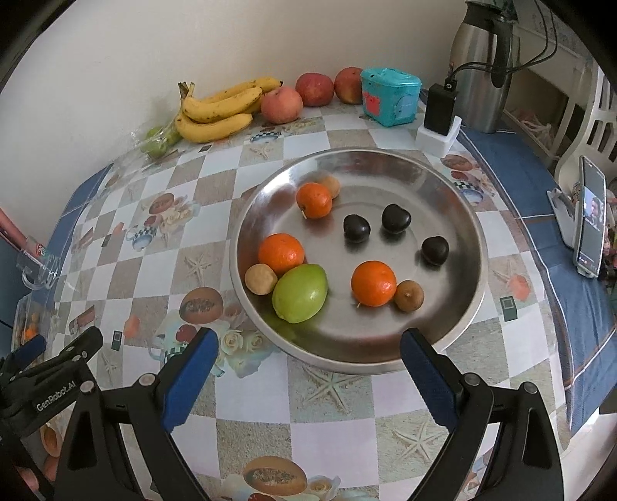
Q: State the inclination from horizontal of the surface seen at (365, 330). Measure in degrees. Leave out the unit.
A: 3
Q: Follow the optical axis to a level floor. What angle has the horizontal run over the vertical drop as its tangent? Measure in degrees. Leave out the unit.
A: 32
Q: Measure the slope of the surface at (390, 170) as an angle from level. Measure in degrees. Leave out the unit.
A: 54
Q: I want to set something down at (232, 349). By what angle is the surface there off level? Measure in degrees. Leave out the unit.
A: 0
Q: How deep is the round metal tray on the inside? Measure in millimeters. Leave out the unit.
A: 32
